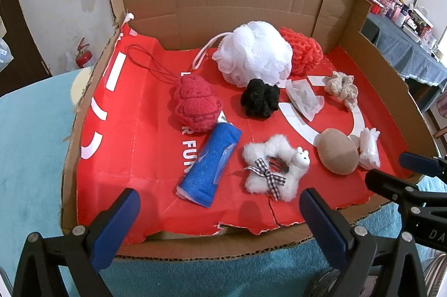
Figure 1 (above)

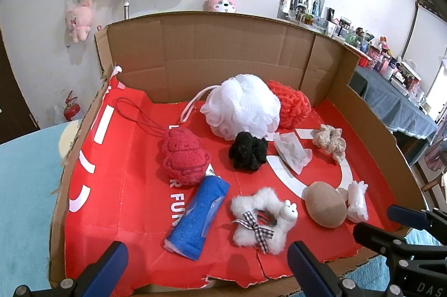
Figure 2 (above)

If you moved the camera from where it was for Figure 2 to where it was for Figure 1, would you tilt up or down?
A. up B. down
B
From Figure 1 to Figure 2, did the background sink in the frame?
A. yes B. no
A
